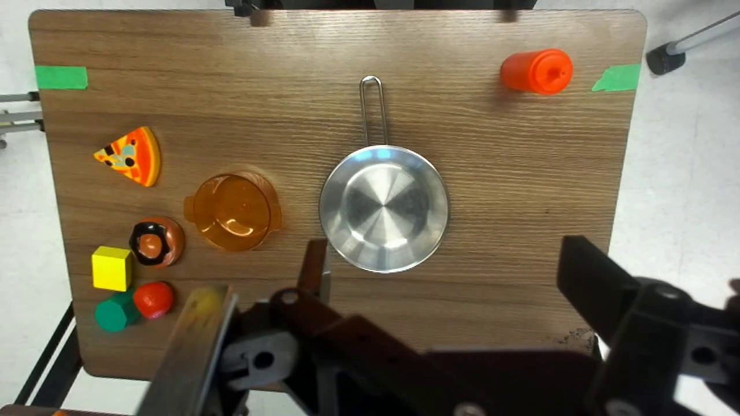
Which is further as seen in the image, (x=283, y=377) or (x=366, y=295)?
(x=366, y=295)

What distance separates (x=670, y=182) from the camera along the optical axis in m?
1.108

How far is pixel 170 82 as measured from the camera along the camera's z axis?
17.77 inches

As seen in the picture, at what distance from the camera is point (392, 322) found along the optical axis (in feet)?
1.638

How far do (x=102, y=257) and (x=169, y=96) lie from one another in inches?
7.88

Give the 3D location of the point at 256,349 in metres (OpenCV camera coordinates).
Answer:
(-0.029, 0.037, 0.112)

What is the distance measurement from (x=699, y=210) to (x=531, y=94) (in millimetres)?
1005

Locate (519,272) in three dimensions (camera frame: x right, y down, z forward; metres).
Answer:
(0.167, 0.072, 0.471)

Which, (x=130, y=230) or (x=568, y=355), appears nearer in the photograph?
(x=568, y=355)

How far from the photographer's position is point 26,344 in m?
1.413

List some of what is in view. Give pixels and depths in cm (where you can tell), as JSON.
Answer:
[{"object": "red ball-like toy", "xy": [154, 300], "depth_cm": 48.3}, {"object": "red squeeze bottle", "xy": [537, 71], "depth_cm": 33.2}, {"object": "steel pan", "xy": [384, 208], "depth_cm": 46.2}, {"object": "toy pizza slice", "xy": [133, 156], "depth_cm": 45.9}, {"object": "clear amber pot", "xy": [233, 211]}, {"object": "brown ring-shaped toy", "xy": [155, 241]}]

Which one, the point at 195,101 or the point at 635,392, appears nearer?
the point at 635,392

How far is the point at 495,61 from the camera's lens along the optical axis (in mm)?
418

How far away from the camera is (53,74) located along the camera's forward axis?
46.0 centimetres

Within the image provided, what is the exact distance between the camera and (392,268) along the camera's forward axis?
1.505 feet

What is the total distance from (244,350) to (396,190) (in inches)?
13.97

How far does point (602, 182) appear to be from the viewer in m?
0.438

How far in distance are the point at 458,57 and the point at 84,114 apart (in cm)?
40.8
